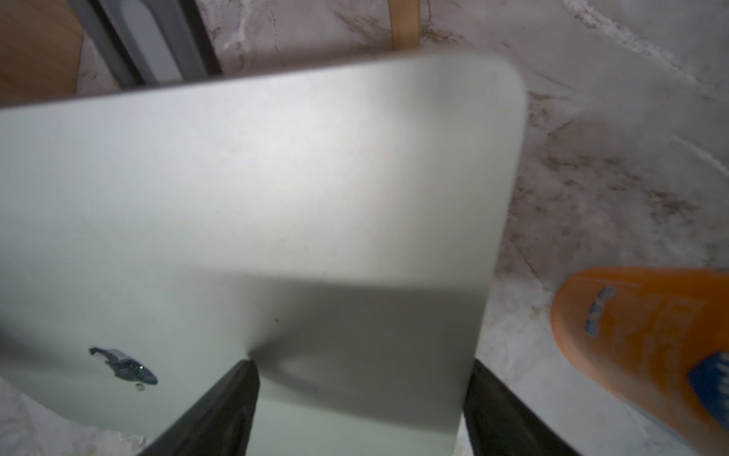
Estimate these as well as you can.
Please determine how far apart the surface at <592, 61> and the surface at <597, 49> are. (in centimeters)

0.9 cm

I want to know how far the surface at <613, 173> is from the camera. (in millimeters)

169 mm

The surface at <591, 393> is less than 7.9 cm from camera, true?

no

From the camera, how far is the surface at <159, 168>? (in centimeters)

6.3 cm

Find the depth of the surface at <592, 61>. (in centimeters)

17.8 cm

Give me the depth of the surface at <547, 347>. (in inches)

6.6 in

